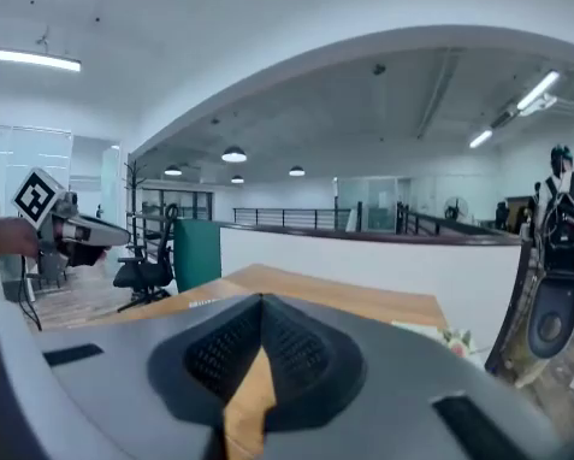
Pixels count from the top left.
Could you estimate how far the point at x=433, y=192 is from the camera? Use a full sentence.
The point at x=433, y=192 is at a depth of 483.1 cm.

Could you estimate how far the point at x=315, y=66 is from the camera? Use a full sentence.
The point at x=315, y=66 is at a depth of 99.8 cm.

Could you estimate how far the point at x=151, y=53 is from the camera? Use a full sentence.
The point at x=151, y=53 is at a depth of 158.7 cm.

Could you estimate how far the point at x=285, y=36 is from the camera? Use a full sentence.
The point at x=285, y=36 is at a depth of 89.3 cm.

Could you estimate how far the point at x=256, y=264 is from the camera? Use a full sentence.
The point at x=256, y=264 is at a depth of 118.9 cm.

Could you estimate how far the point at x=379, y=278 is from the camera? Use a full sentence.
The point at x=379, y=278 is at a depth of 86.6 cm.

